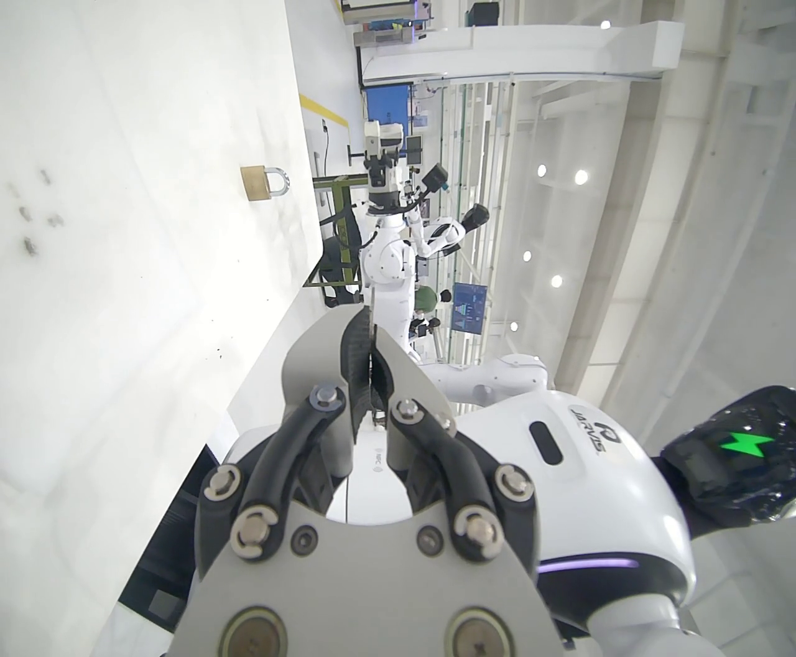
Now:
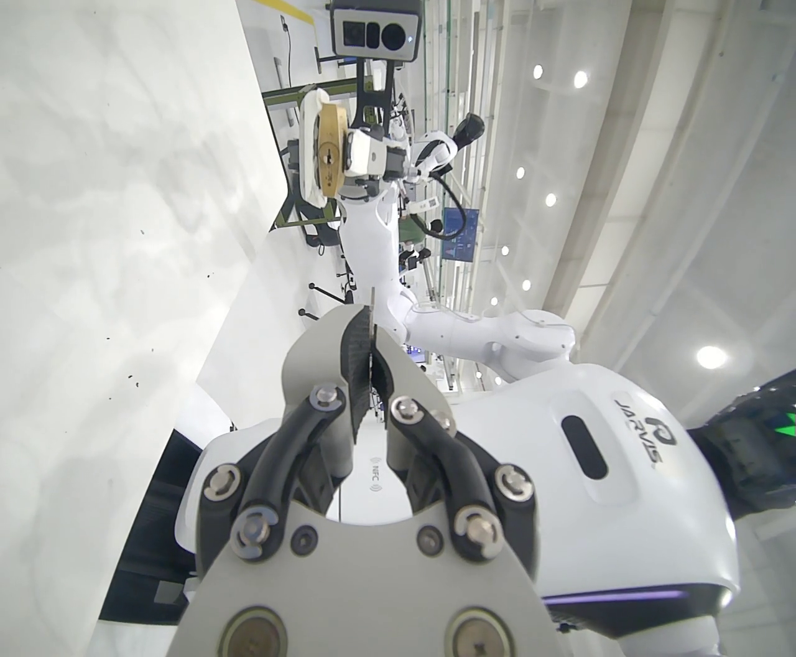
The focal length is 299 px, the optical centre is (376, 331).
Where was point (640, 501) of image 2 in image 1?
[586, 479]
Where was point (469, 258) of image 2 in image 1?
[478, 331]
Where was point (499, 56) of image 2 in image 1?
[507, 158]
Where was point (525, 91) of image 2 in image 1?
[530, 187]
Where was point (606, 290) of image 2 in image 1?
[616, 369]
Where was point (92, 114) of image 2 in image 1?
[224, 185]
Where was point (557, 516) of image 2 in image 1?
hidden
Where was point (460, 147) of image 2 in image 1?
[468, 230]
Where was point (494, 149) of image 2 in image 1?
[501, 235]
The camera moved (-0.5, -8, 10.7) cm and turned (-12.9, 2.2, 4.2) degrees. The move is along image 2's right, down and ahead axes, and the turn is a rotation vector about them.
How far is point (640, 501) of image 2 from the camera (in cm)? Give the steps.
Same point in image 1: (586, 479)
Lens distortion: too large to triangulate
Estimated depth ≈ 24.8 cm
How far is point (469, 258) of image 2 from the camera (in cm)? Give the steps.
Same point in image 1: (478, 331)
Lens distortion: small
Without the rotation = (478, 331) rotated by (12.9, -2.2, -4.2) degrees = (465, 256)
Shift in x = 465 - 469 = -4 px, too small to triangulate
Estimated depth ≈ 526.9 cm
